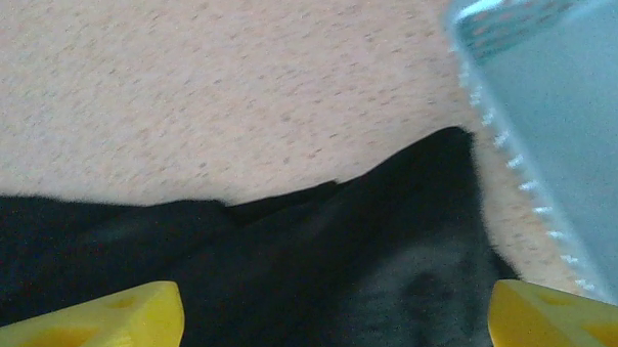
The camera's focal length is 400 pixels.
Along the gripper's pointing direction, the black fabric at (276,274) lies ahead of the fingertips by 13.7 cm.
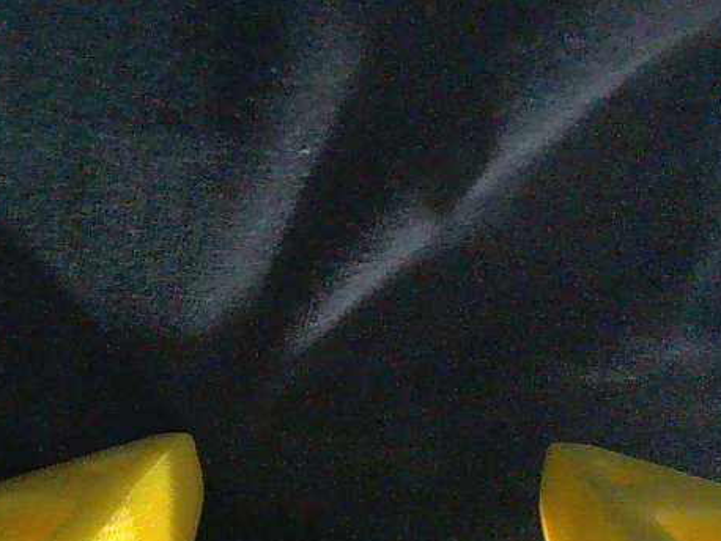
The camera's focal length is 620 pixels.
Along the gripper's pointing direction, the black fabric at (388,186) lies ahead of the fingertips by 3.0 cm.
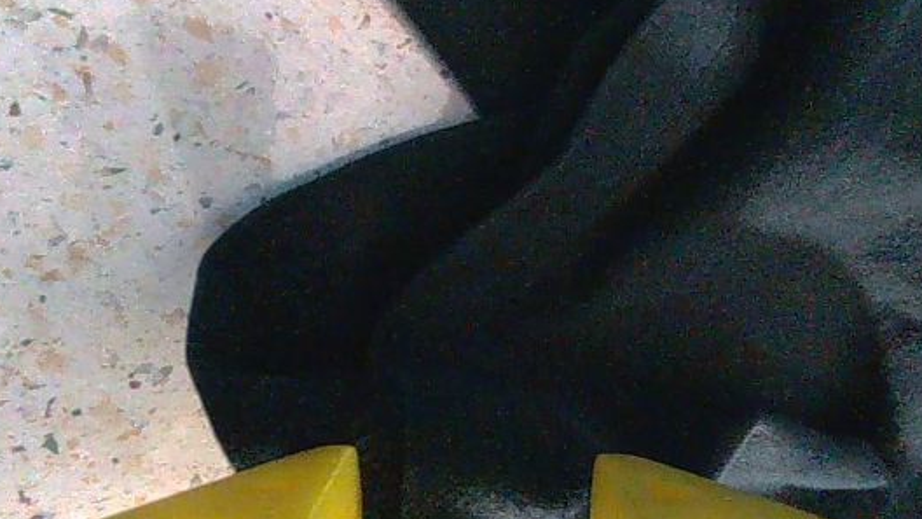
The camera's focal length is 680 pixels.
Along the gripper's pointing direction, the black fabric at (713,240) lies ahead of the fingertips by 4.9 cm.
